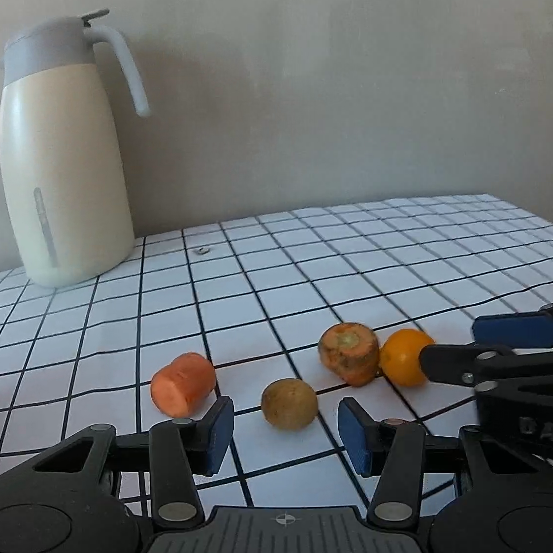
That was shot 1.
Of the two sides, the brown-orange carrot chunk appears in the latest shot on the left.
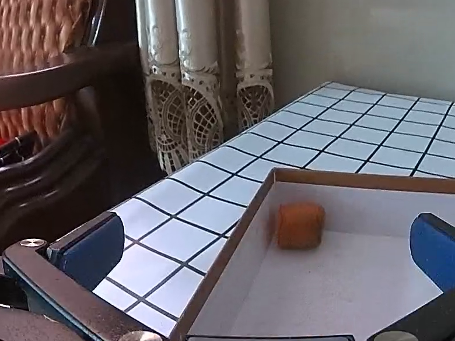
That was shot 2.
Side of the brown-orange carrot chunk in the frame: right.
